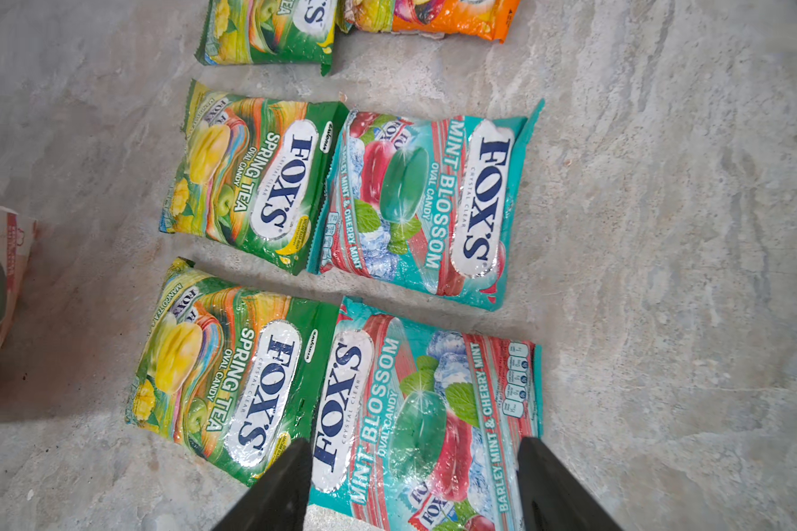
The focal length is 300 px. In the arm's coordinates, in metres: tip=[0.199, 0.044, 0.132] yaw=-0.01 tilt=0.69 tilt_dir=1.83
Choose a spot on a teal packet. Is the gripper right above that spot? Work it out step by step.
Teal packet: at (421, 185)
Going straight down, the gripper lands at: (444, 400)
Gap right in the picture ≈ -0.011 m
Gap up in the picture ≈ 0.134 m
Picture right, in the arm's axes = (cos(yaw), sin(yaw)) = (cos(-0.01), sin(-0.01)) = (1.000, -0.010)
Picture up, in the arm's axes = (-sin(yaw), cos(yaw)) = (0.010, 1.000)
Move = gap right · picture right + gap up · picture up = -0.011 · (1.000, -0.010) + 0.134 · (0.010, 1.000) = (-0.010, 0.134) m
New position = tip + move = (0.199, 0.044) + (-0.010, 0.134) = (0.189, 0.178) m
Length of the move = √((-0.010)² + 0.134²) = 0.134 m
Lined up (within 0.02 m)? 0.134 ≥ 0.02, so no
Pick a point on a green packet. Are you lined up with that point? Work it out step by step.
Green packet: at (234, 362)
Going straight down, the gripper lands at: (444, 400)
Gap right in the picture ≈ -0.158 m
Gap up in the picture ≈ 0.021 m
Picture right, in the arm's axes = (cos(yaw), sin(yaw)) = (cos(-0.01), sin(-0.01)) = (1.000, -0.010)
Picture up, in the arm's axes = (-sin(yaw), cos(yaw)) = (0.010, 1.000)
Move = gap right · picture right + gap up · picture up = -0.158 · (1.000, -0.010) + 0.021 · (0.010, 1.000) = (-0.158, 0.023) m
New position = tip + move = (0.199, 0.044) + (-0.158, 0.023) = (0.041, 0.067) m
Length of the move = √((-0.158)² + 0.023²) = 0.160 m
Lined up (within 0.02 m)? 0.160 ≥ 0.02, so no
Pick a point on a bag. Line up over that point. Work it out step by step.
Bag: at (260, 29)
Going straight down, the gripper lands at: (444, 400)
Gap right in the picture ≈ -0.155 m
Gap up in the picture ≈ 0.291 m
Picture right, in the arm's axes = (cos(yaw), sin(yaw)) = (cos(-0.01), sin(-0.01)) = (1.000, -0.010)
Picture up, in the arm's axes = (-sin(yaw), cos(yaw)) = (0.010, 1.000)
Move = gap right · picture right + gap up · picture up = -0.155 · (1.000, -0.010) + 0.291 · (0.010, 1.000) = (-0.152, 0.293) m
New position = tip + move = (0.199, 0.044) + (-0.152, 0.293) = (0.047, 0.337) m
Length of the move = √((-0.152)² + 0.293²) = 0.330 m
Lined up to begin with (within 0.02 m)? 0.330 ≥ 0.02, so no
